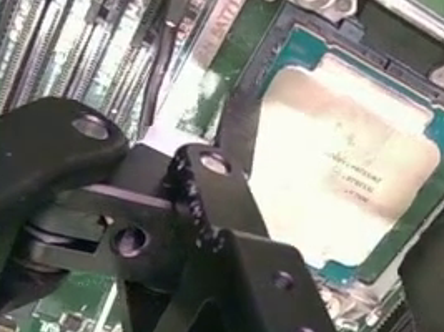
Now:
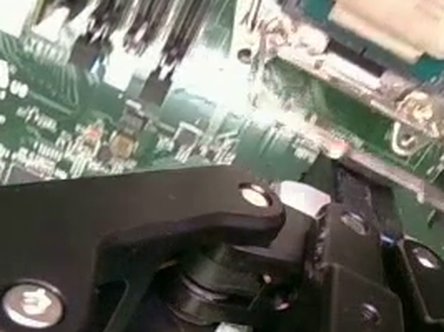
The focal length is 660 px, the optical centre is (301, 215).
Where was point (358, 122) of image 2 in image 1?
hidden
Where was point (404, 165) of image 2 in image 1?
out of view
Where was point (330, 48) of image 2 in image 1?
hidden
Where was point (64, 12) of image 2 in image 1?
out of view
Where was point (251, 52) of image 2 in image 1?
hidden
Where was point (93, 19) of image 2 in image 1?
out of view
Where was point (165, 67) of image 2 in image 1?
hidden
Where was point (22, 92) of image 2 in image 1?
out of view
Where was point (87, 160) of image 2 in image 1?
out of view
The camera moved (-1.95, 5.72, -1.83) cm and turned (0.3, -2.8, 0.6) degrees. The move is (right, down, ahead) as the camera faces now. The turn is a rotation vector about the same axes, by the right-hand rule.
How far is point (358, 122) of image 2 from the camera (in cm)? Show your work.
Same point in image 1: hidden, so can't triangulate
Depth by eye ≈ 20.5 cm
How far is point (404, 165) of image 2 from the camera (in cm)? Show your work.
Same point in image 1: out of view, so can't triangulate
Depth by eye ≈ 21.3 cm
